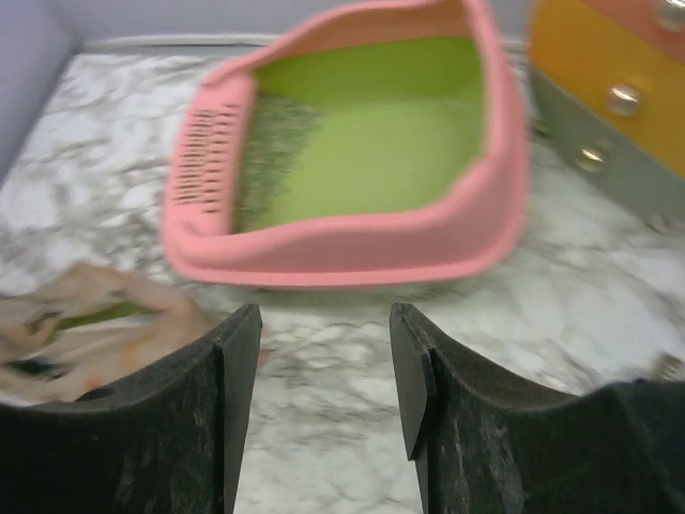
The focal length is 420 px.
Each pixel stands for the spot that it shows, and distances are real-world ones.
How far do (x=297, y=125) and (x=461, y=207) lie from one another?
31.2 cm

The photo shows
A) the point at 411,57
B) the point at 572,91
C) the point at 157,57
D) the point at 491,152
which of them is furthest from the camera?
the point at 157,57

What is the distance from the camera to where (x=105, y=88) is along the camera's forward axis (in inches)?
26.72

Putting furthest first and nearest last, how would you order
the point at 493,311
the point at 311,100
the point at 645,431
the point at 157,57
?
the point at 157,57 > the point at 311,100 > the point at 493,311 > the point at 645,431

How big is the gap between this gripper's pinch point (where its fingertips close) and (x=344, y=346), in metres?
0.296

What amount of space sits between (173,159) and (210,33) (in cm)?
32.1

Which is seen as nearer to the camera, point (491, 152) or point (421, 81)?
point (491, 152)

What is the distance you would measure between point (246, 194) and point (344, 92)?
6.90 inches

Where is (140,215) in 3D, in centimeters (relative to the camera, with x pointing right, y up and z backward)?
(-27.4, 5.8, -56.3)

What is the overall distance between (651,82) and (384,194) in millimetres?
259

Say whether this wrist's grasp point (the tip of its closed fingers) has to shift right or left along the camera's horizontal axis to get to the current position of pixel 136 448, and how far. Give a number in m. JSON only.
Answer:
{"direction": "left", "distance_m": 0.020}

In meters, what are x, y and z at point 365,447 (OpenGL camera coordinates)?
(0.020, -0.178, -0.397)

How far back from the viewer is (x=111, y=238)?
22.11 inches

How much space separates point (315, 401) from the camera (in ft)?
1.388

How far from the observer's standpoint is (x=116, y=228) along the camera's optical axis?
0.566m

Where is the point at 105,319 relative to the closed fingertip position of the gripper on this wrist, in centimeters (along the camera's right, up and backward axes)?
(-16.8, -2.6, -15.7)

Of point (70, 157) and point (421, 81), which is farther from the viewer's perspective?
point (70, 157)

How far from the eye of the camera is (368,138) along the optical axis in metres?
0.514

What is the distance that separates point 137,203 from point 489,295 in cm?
46.8

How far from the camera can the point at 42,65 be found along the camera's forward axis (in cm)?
70.9

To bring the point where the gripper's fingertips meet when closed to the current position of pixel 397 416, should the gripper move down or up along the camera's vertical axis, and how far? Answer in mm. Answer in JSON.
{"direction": "down", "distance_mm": 131}

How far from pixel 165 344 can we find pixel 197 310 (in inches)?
1.94

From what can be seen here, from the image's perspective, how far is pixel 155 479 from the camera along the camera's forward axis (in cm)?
6.2

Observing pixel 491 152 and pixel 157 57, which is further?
pixel 157 57

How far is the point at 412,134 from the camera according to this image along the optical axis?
0.501m

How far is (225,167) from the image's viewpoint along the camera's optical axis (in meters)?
0.451

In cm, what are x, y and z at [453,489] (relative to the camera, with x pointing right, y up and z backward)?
(2.1, -4.4, -8.0)
